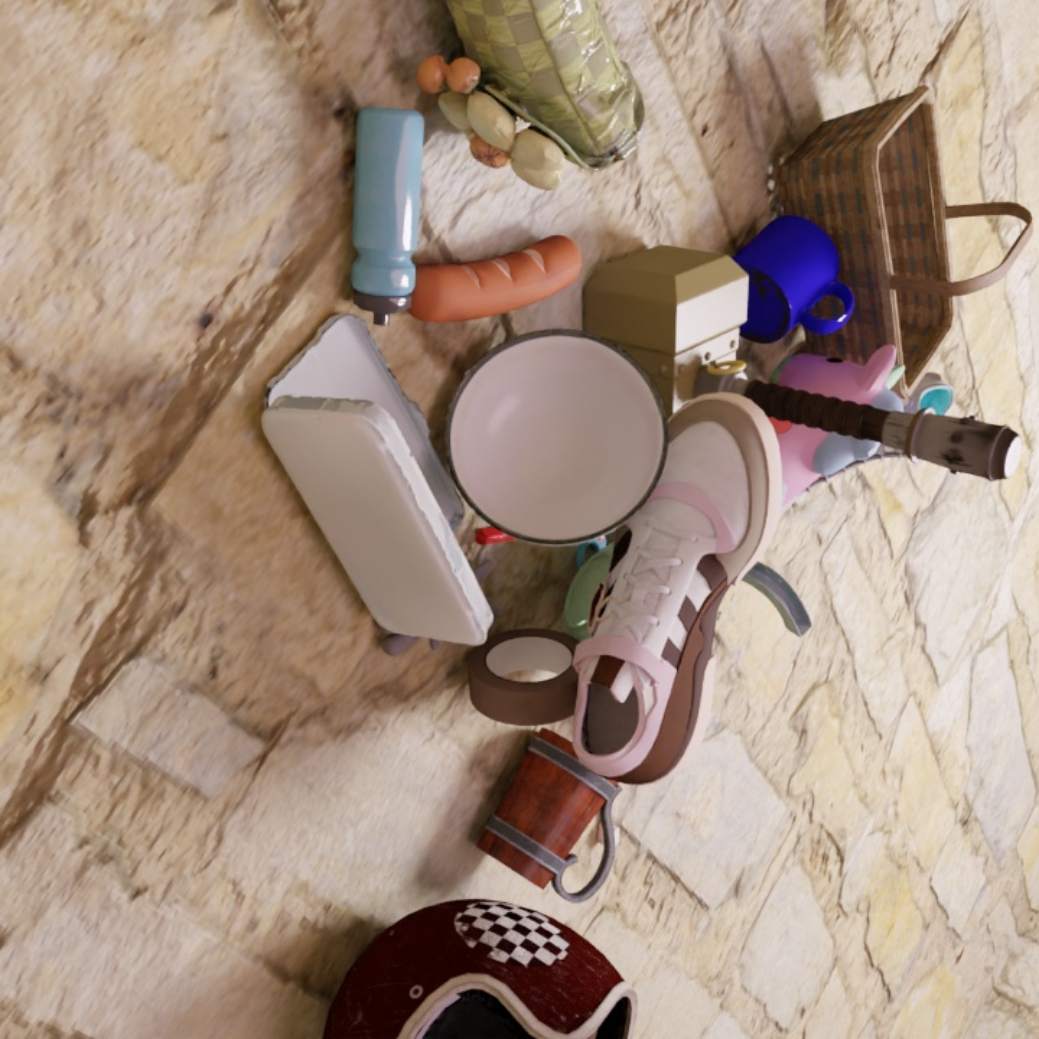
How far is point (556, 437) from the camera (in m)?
0.898
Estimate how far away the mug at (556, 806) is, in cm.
110.1
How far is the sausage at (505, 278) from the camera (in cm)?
90.2
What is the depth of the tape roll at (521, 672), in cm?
101.1
